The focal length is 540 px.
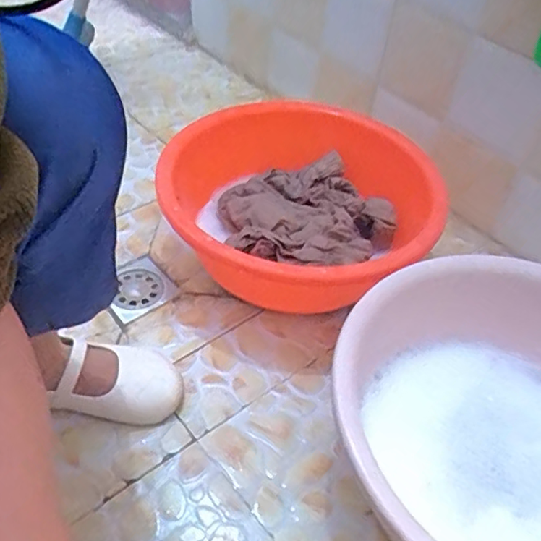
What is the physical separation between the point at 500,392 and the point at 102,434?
0.473 metres

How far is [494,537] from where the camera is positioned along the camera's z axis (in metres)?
0.536

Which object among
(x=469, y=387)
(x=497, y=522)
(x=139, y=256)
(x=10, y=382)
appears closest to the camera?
(x=10, y=382)

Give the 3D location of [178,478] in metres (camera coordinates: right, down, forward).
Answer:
(-0.102, 0.231, 0.599)

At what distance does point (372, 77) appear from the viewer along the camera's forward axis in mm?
1003

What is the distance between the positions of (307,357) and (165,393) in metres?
0.194

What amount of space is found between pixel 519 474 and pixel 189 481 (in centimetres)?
35.6

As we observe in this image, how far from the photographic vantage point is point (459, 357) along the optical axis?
0.689m

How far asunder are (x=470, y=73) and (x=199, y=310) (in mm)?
529

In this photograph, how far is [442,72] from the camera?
2.828ft

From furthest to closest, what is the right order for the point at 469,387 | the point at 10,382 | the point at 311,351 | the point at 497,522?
1. the point at 311,351
2. the point at 469,387
3. the point at 497,522
4. the point at 10,382

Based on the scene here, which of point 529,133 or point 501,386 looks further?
point 529,133

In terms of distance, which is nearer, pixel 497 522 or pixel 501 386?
pixel 497 522

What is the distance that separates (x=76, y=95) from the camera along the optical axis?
0.314m

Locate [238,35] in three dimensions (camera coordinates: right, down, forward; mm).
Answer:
(-73, -531, 1220)

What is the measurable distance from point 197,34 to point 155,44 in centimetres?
11.7

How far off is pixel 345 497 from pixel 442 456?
11.5cm

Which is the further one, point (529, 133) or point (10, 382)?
point (529, 133)

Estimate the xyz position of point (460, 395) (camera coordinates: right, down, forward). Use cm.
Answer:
(22.5, 14.8, 64.1)

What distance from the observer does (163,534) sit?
0.556 m

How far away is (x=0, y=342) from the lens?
1.003 feet

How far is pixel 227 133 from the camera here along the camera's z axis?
895mm

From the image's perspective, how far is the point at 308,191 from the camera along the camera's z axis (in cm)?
90.2
